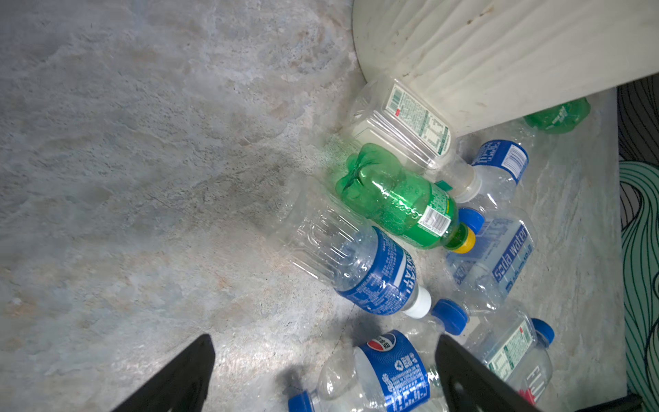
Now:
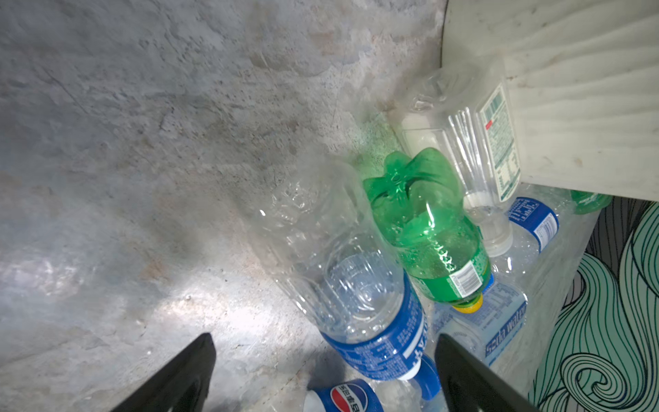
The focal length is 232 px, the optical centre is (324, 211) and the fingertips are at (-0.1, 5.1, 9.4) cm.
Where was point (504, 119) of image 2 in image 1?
[410, 103]
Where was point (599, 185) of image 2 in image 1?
[511, 112]
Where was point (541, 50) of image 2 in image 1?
[413, 52]
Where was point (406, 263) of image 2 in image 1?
[386, 226]
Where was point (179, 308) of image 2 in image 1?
[243, 303]
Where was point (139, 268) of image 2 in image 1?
[214, 283]
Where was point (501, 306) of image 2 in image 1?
[498, 235]
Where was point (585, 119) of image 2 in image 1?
[460, 79]
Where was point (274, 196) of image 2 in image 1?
[279, 215]
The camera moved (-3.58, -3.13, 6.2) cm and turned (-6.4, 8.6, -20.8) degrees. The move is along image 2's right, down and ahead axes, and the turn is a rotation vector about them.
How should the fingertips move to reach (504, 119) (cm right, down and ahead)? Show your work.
Match in image 1: (410, 103)
Lens distortion: small
Without the rotation = (410, 103) rotated by (6.4, -8.6, 20.8) degrees = (413, 110)
Disparity in x = 413 − 504 = -91 px
Pixels from centre = 413 − 324 = 89 px
Depth = (focal length × move right − pixels from centre × move ahead) ÷ disparity = (232 × (-3.58) − 89 × 6.2) ÷ (-91) = (-830.56 − 551.8) ÷ (-91) = -1382.36 ÷ (-91) = 15.2 cm
Right of the camera ≈ 11.8 cm
Down from the camera ≈ -5.7 cm
From the fingertips = (right, down, depth) − fingertips = (11.8, -5.7, 15.2) − (-0.1, 5.1, 9.4) = (11.9, -10.8, 5.8) cm
Between the fingers? no
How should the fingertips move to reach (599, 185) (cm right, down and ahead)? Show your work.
Match in image 1: (511, 112)
Lens distortion: small
Without the rotation = (511, 112) rotated by (6.4, -8.6, 20.8) degrees = (490, 157)
Disparity in x = 490 − 599 = -109 px
Pixels from centre = 490 − 324 = 166 px
Depth = (focal length × move right − pixels from centre × move ahead) ÷ disparity = (232 × (-3.58) − 166 × 6.2) ÷ (-109) = (-830.56 − 1029.2) ÷ (-109) = -1859.76 ÷ (-109) = 17.1 cm
Right of the camera = (x − centre x) × depth ÷ focal length = (599 − 324) × 17.1 ÷ 232 = 20.3 cm
Down from the camera = (y − centre y) × depth ÷ focal length = (185 − 211) × 17.1 ÷ 232 = -1.9 cm
From the fingertips = (right, down, depth) − fingertips = (20.3, -1.9, 17.1) − (-0.1, 5.1, 9.4) = (20.4, -7.0, 7.7) cm
Between the fingers? no
